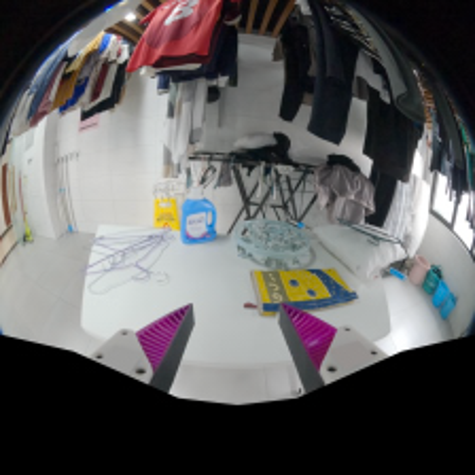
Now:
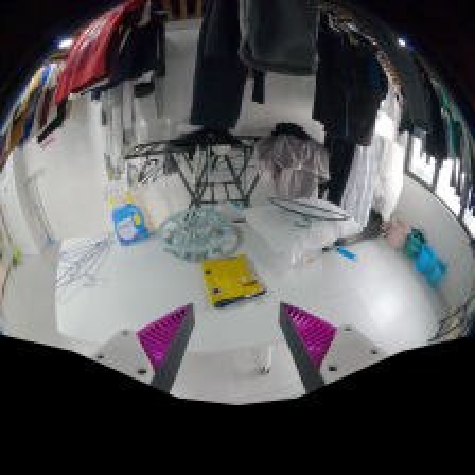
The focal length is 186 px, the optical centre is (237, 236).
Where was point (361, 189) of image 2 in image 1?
[396, 225]
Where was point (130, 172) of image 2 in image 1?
[189, 173]
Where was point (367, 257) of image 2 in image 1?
[392, 291]
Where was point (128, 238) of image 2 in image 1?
[195, 236]
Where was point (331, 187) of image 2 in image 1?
[373, 220]
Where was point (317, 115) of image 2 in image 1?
[367, 151]
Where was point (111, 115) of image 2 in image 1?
[180, 109]
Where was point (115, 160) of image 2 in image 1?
[177, 156]
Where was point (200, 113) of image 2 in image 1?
[319, 123]
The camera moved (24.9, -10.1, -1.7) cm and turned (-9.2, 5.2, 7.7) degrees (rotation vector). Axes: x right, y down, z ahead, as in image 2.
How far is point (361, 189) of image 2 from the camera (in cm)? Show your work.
Match in image 1: (396, 225)
Lens distortion: too large to triangulate
Depth ≈ 151.1 cm
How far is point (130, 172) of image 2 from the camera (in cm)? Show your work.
Match in image 1: (189, 173)
Lens distortion: too large to triangulate
Depth ≈ 106.2 cm
